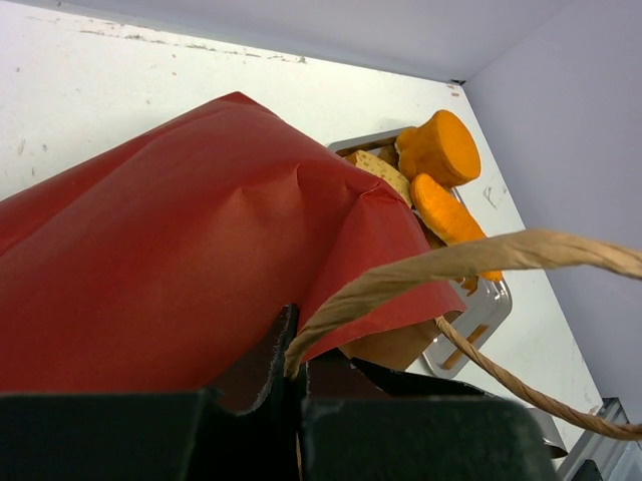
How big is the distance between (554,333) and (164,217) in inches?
30.26

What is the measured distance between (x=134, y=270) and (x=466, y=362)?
0.50 meters

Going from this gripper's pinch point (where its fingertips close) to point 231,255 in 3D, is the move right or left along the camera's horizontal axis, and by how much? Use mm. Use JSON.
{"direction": "left", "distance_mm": 28}

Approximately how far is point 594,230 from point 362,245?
807 millimetres

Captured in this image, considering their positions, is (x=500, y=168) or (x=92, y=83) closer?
(x=92, y=83)

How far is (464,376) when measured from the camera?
21.24 inches

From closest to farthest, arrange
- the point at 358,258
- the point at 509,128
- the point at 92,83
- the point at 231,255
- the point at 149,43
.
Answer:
the point at 358,258 → the point at 231,255 → the point at 92,83 → the point at 149,43 → the point at 509,128

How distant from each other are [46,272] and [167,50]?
37.4 centimetres

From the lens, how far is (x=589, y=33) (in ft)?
2.33

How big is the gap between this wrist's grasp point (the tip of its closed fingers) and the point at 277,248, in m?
0.03

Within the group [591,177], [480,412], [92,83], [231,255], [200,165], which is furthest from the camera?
[591,177]

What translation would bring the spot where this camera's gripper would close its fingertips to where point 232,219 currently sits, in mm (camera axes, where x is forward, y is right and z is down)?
(1, -28, -33)

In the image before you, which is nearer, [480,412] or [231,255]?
[480,412]

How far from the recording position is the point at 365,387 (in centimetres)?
7.4

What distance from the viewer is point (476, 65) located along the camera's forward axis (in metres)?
0.84

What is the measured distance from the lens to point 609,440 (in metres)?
0.03

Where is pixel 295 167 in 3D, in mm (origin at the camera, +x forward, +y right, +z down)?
(159, -13, -31)

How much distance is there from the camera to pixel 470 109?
845 millimetres

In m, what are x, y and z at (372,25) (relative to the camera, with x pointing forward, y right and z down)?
(0.597, 0.070, -0.336)

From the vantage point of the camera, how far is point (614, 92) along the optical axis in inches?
27.43

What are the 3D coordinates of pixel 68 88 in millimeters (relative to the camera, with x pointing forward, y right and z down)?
(358, -240, -144)

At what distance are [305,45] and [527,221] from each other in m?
0.59

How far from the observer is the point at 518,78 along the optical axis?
2.668ft

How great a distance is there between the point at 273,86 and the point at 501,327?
504 millimetres

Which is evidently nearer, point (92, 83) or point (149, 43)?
point (92, 83)

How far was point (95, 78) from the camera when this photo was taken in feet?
1.24

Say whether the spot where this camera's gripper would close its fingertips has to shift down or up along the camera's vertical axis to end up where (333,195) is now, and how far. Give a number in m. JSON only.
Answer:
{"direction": "up", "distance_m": 0.043}
